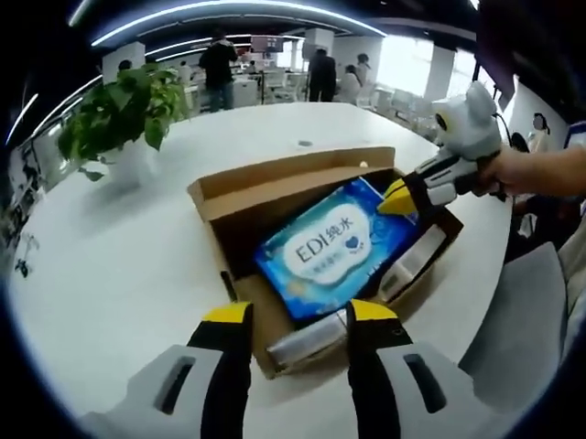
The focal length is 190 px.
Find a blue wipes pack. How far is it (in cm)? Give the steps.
Position in the image: (324, 256)
Edges: (307, 209), (365, 284)
Size in pixels = √((365 − 307)² + (284 − 209)²) = 95 px
True size ≈ 11.1 cm
Distance = focal length × true size ÷ size in pixels = 190 × 11.1 ÷ 95 = 22.2 cm
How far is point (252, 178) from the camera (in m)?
0.341
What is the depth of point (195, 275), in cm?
22.6
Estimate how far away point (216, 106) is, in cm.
218.6
